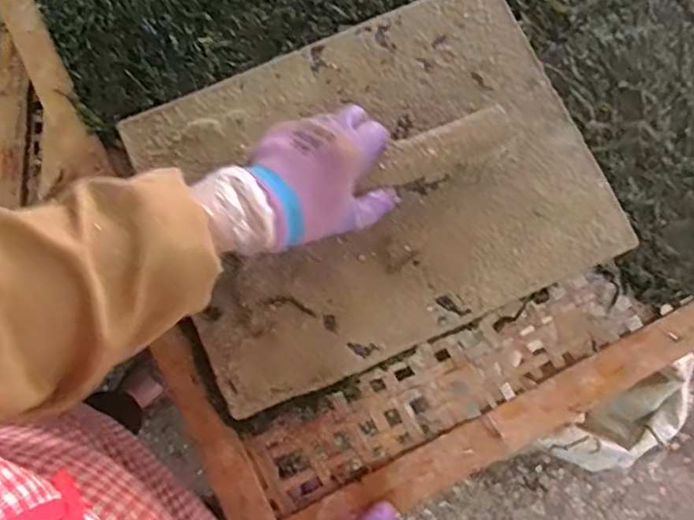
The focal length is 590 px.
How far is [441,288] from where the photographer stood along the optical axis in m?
0.494

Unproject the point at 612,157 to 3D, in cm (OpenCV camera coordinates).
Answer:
(23.8, -9.3, 55.1)

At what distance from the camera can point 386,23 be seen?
0.535 meters

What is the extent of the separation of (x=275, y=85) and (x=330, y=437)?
306 millimetres

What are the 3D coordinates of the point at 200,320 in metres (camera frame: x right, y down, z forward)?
(-0.121, 0.049, 0.478)

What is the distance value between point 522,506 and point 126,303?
3.980ft

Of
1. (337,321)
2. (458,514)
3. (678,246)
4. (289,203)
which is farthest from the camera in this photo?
(458,514)

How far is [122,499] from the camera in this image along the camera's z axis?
410 mm

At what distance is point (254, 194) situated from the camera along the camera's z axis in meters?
0.414

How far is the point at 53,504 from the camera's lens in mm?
285

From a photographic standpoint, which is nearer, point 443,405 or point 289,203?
point 289,203

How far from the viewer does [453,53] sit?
540mm

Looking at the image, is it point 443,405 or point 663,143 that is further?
point 663,143

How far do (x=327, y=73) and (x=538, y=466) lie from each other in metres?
1.128

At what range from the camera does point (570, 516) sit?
1.365 meters

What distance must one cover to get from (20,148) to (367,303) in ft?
1.249

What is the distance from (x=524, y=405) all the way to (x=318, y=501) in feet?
0.612

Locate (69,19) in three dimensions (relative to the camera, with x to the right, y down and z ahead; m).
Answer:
(-0.259, -0.224, 0.529)

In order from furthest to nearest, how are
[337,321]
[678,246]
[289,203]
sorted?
1. [678,246]
2. [337,321]
3. [289,203]

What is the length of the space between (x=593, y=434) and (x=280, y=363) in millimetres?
811

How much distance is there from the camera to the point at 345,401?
503mm

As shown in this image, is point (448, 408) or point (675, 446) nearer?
point (448, 408)

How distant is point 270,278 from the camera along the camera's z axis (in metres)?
0.487
